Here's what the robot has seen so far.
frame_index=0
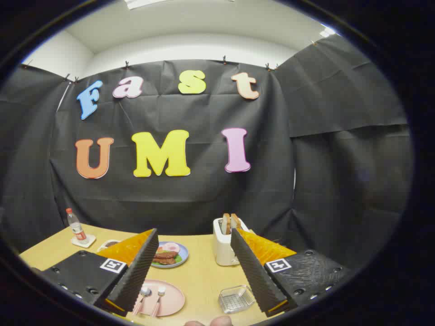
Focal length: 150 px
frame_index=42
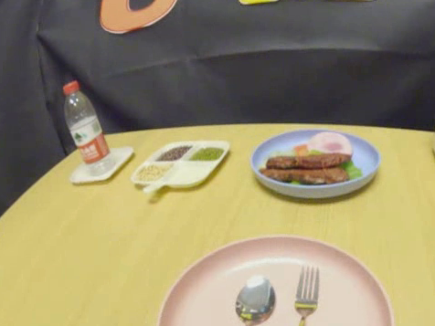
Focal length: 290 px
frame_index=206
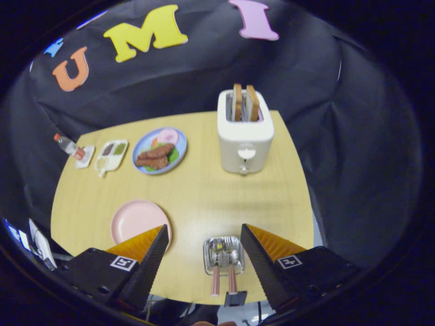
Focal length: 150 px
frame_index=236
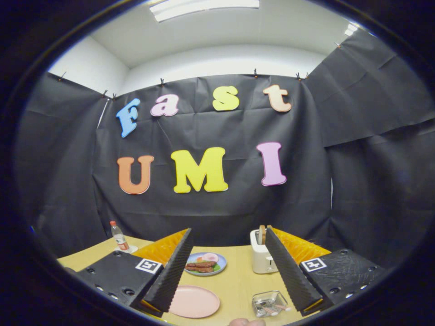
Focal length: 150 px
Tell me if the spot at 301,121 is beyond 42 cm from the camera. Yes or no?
Yes.
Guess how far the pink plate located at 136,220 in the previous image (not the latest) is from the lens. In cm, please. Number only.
34.1
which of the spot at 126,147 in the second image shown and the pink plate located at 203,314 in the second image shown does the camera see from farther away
spot at 126,147 in the second image shown
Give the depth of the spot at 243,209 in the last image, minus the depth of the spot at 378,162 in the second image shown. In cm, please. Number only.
42.9
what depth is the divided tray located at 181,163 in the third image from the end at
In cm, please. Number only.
52.1
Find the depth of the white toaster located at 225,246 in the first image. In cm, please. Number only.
39.8
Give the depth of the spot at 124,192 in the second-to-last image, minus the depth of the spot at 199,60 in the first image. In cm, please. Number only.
-53.7
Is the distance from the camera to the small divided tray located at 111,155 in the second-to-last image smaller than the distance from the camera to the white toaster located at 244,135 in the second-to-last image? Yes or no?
No.
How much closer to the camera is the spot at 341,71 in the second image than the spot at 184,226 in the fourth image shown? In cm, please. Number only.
17.2
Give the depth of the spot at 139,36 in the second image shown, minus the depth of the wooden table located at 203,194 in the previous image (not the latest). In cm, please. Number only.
37.6
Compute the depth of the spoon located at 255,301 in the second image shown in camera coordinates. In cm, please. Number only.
22.8
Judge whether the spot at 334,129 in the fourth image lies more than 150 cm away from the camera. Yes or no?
No.
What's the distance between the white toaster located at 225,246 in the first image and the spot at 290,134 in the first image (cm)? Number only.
92.4
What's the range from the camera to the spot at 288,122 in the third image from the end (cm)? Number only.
74.3
